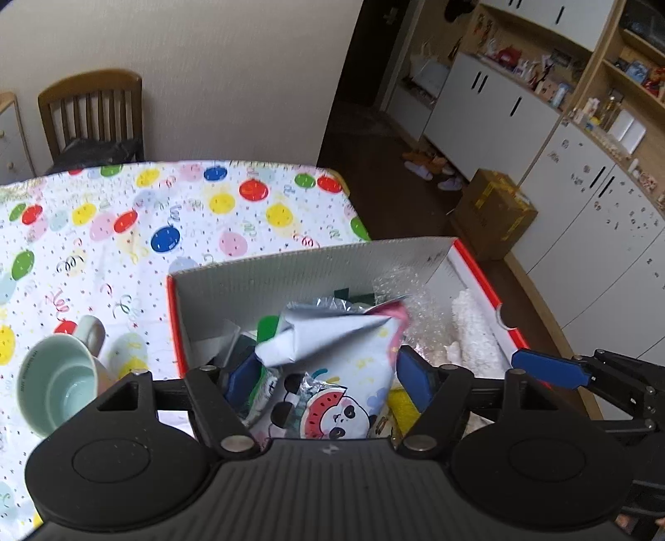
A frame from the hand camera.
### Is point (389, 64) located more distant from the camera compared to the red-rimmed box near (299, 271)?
yes

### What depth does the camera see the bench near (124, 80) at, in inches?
Around 26.2 inches.

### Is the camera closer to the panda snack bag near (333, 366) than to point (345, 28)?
yes

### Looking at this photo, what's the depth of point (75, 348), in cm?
It's about 18.4 centimeters away.

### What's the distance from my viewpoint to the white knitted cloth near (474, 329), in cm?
I'd estimate 23.3 centimeters.

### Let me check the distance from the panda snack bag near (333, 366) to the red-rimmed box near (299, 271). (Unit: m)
I'd say 0.134 meters.

